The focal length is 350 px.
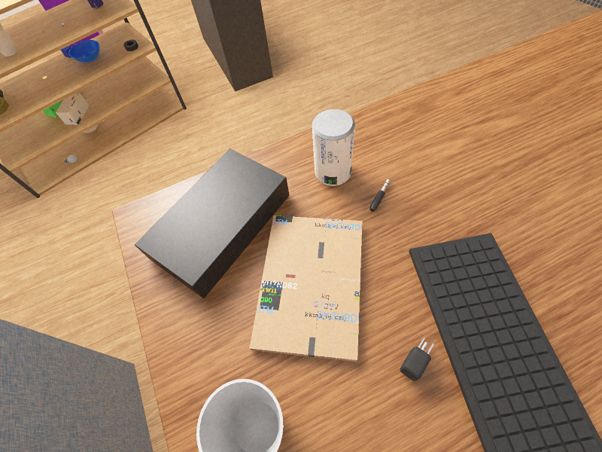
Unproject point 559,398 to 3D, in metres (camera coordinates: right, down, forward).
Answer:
(0.311, 0.207, 0.419)

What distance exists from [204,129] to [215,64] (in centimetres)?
54.1

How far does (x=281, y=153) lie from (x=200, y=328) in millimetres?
350

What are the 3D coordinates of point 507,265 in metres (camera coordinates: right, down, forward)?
(0.303, 0.058, 0.510)

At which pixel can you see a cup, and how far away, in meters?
(240, 419), 0.444 meters

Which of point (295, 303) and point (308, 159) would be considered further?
point (308, 159)

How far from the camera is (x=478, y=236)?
53.7 centimetres

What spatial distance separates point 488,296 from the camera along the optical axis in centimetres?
48.7

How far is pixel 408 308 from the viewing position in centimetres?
50.3

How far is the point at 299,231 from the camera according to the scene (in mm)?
564

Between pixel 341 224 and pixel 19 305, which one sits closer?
pixel 341 224

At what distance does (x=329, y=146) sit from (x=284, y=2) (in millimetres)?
2345

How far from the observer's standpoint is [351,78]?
6.390 ft

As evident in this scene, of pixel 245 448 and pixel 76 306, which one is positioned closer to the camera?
pixel 245 448

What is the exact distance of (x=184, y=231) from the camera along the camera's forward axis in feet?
1.753

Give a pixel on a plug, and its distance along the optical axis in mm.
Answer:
[416,361], 434 mm

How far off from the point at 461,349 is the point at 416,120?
0.439 meters

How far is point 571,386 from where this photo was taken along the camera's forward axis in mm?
427

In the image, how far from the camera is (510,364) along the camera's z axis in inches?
17.39

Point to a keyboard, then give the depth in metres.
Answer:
(500,351), 0.450 metres
